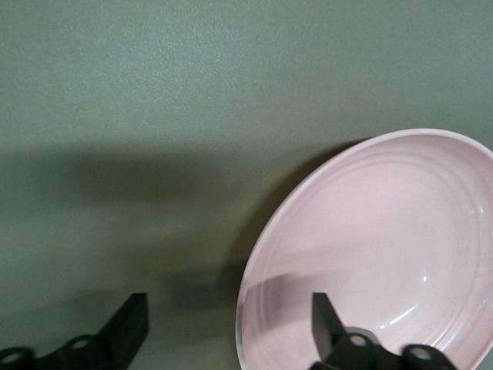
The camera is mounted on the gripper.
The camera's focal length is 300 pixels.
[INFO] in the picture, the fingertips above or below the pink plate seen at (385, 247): below
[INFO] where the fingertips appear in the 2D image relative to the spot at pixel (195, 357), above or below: above
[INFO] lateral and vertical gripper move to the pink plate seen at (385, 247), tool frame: 9.8cm to the right, 2.2cm up
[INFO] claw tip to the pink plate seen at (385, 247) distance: 10.4cm
